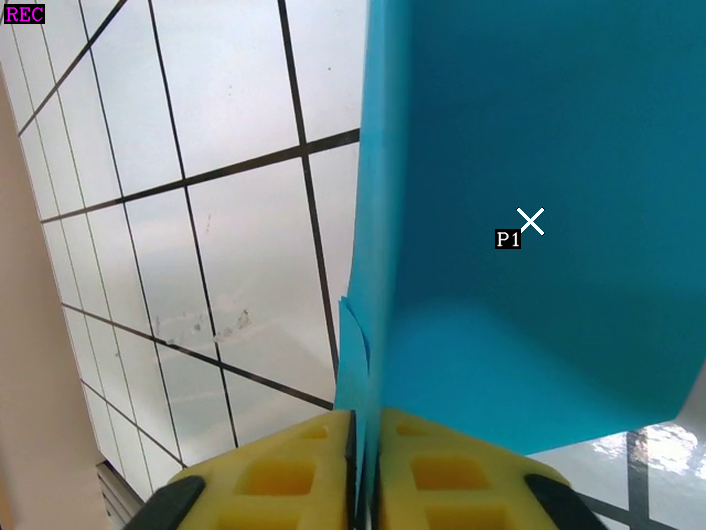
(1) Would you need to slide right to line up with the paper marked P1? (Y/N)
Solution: Y
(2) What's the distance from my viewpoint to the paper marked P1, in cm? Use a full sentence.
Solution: Relative to the camera, the paper marked P1 sits at a depth of 9.7 cm.
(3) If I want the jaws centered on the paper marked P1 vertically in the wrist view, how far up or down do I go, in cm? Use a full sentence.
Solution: To bring the jaws onto the paper marked P1 vertically in the wrist view, the gripper should travel 3.9 cm up.
